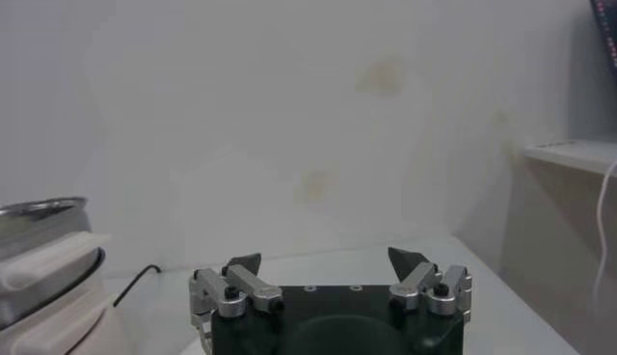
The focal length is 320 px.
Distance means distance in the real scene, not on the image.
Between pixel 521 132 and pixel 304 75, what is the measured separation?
0.42 meters

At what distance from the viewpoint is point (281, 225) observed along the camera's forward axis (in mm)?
640

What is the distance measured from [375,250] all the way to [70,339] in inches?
19.18

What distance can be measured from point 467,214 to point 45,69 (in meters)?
0.85

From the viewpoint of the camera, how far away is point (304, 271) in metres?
0.58

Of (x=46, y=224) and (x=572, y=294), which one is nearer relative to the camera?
(x=46, y=224)

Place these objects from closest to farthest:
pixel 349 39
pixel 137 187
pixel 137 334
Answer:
pixel 137 334 → pixel 349 39 → pixel 137 187

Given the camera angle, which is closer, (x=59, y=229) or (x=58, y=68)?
(x=59, y=229)

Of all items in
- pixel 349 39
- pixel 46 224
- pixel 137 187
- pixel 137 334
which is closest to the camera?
pixel 46 224

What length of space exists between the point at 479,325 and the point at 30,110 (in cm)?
84.0

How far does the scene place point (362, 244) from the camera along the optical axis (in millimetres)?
650

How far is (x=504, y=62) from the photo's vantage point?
571mm

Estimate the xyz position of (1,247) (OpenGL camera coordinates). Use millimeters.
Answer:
(-254, -52, -259)

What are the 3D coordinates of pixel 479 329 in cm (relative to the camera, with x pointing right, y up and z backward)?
(20.4, -17.6, -38.1)

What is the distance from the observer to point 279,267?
1.997ft

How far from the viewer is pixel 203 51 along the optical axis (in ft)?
1.85

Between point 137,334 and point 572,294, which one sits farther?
point 572,294

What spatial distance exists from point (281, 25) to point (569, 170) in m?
0.61

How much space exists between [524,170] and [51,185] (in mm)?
945

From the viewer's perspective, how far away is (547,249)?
0.66 metres

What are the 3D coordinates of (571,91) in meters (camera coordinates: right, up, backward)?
(0.482, 0.171, -0.582)

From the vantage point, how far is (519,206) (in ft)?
2.08

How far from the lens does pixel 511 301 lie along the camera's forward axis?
421 millimetres
